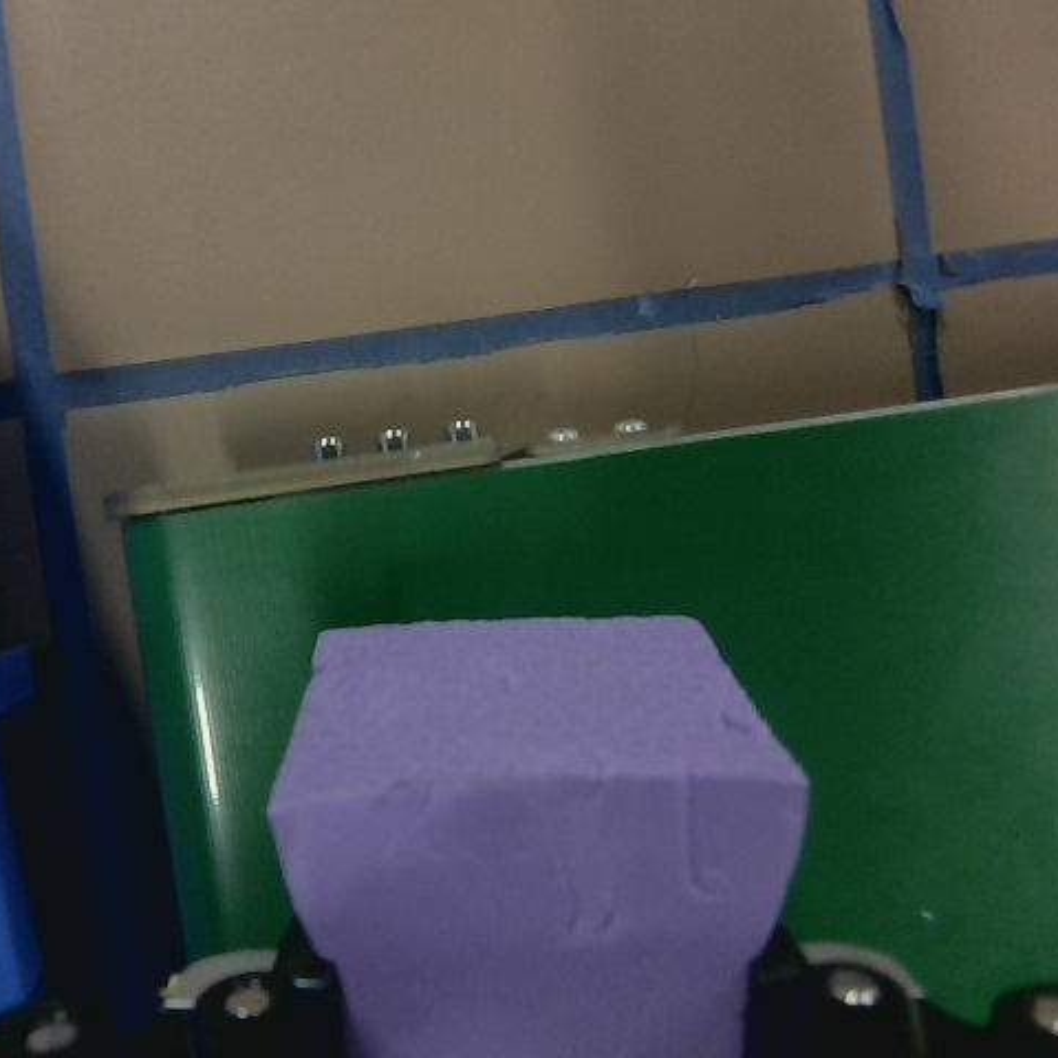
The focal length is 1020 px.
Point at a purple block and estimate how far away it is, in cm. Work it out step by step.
Position in the image: (538, 816)
Edges: (276, 837), (799, 837)
Span in the image = 799 - 276 = 523 px
Actual span ≈ 5.9 cm
Distance from the camera = focal length × actual span / span in the image = 1020 × 5.9 / 523 = 11.5 cm
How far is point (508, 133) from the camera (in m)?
0.26
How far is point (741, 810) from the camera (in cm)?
11.5
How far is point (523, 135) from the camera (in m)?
0.26
